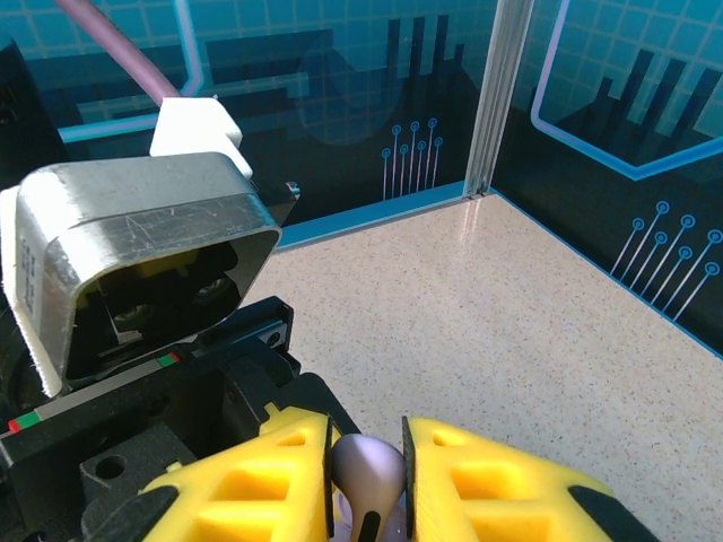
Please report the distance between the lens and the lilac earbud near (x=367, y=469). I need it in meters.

Somewhere near 0.084 m.

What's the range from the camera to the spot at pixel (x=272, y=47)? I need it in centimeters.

Maybe 59.6 cm.

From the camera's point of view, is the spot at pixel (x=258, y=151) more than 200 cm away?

No.

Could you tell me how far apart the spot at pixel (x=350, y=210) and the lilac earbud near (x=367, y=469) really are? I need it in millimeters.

The distance is about 756 mm.

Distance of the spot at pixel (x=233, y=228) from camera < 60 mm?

No.

